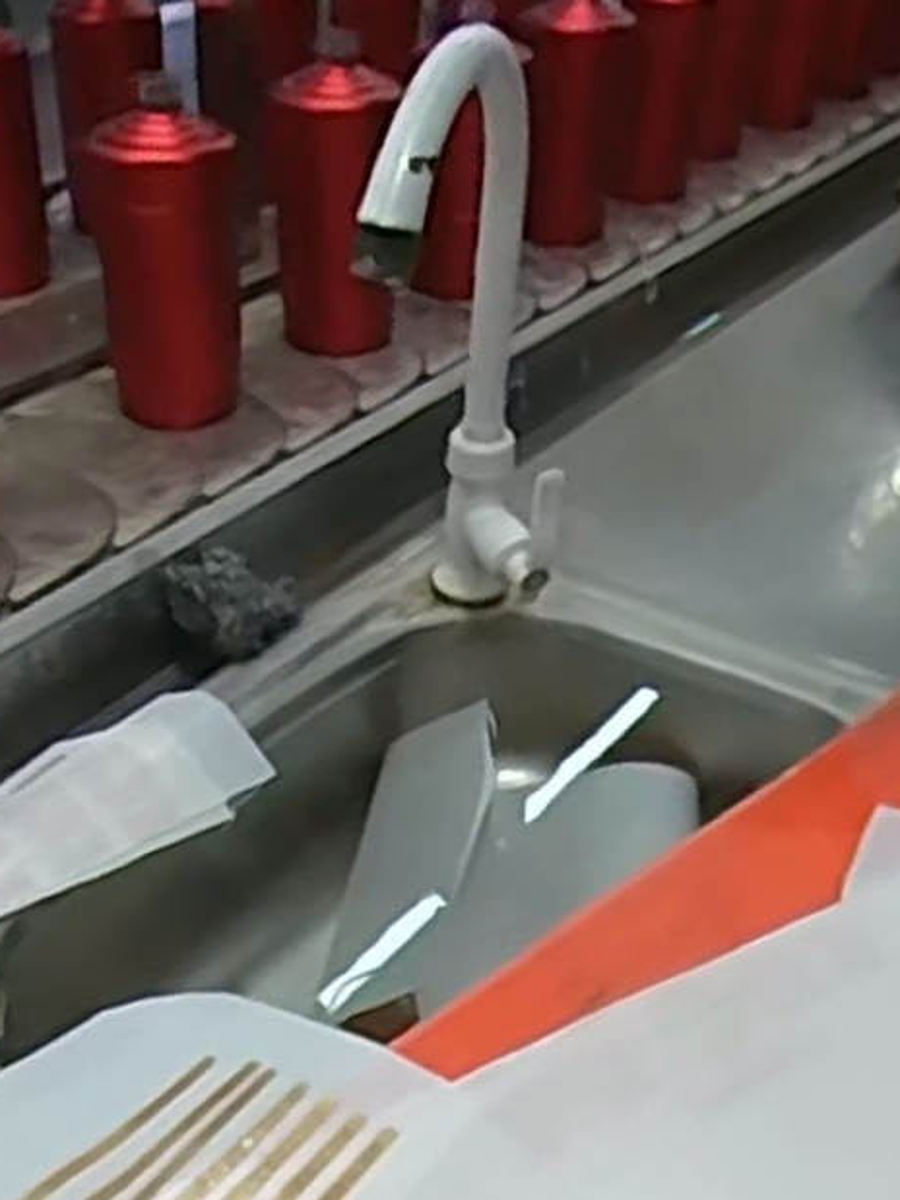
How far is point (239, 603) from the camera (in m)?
0.76
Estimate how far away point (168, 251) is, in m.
0.86
